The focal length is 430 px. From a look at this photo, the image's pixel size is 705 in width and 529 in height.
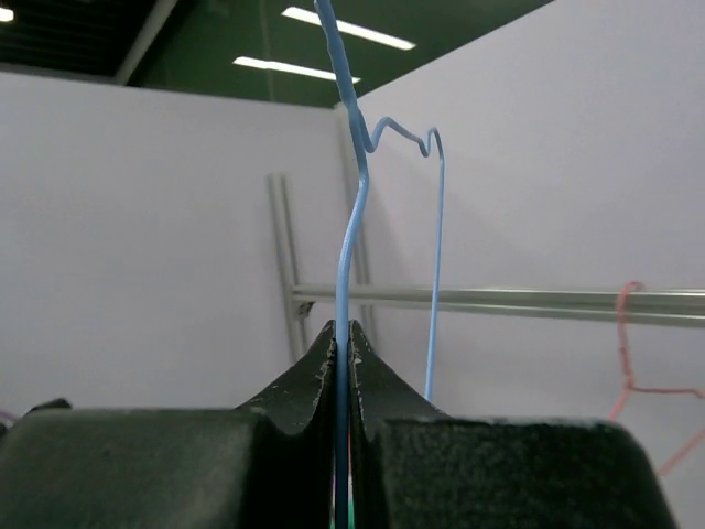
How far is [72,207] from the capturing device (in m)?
0.71

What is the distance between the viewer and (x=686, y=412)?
2.083 ft

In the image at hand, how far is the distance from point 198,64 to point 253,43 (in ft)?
2.15

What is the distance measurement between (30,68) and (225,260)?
3.24 meters

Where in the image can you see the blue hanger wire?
[355, 220]

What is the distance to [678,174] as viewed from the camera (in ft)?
1.95

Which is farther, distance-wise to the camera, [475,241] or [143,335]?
[475,241]

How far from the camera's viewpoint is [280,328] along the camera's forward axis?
0.96 metres

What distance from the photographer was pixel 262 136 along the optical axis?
0.92 m

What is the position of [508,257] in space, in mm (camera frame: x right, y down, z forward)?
(298, -21, 825)

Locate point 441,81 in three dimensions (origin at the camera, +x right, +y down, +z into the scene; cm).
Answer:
(18.3, -38.6, 88.6)

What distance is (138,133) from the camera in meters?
0.77

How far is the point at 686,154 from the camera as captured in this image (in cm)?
58.4

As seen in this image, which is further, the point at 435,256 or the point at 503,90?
the point at 435,256

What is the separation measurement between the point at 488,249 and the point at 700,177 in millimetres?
353

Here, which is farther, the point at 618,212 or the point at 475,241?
the point at 475,241

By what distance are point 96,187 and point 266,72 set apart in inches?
73.24

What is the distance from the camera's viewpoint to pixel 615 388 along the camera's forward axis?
28.02 inches
